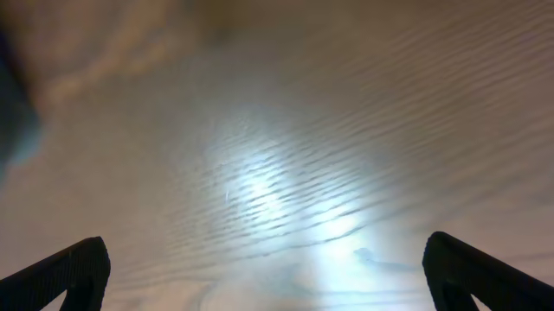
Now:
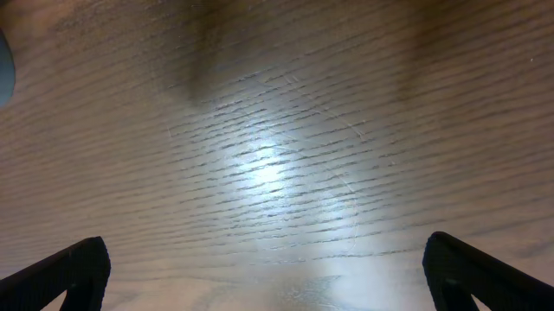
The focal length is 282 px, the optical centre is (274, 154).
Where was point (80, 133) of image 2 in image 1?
[87, 166]
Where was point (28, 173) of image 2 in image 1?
[48, 201]
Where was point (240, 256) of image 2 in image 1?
[221, 255]
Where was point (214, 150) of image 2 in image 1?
[189, 169]
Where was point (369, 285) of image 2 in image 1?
[328, 270]
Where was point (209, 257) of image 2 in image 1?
[196, 258]
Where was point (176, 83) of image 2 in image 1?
[156, 122]
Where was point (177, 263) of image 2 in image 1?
[171, 267]
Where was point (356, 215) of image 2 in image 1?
[305, 210]
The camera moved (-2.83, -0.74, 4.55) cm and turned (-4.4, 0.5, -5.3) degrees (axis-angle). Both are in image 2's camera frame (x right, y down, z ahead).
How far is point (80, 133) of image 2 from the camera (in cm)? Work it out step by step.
Match in image 1: (87, 166)
Lens distortion: small
With the camera's turn undone = (87, 166) rotated by (4.4, -0.5, 5.3) degrees = (84, 127)
Disparity in y = 127 − 133 = -6 px, too small to triangulate
Depth by eye ≈ 15.4 cm
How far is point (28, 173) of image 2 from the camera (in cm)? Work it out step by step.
Match in image 1: (48, 201)
Lens distortion: small
With the camera's turn undone = (48, 201) rotated by (4.4, -0.5, 5.3) degrees = (43, 158)
Disparity in x = 43 − 28 = 15 px
Pixels from centre = 43 − 274 = -231 px
Depth = (focal length × move right − pixels from centre × move ahead) / disparity = (282 × (-2.83) − (-231) × 4.55) / 15 = (-798.06 − (-1051.05)) / 15 = 252.99 / 15 = 16.9 cm
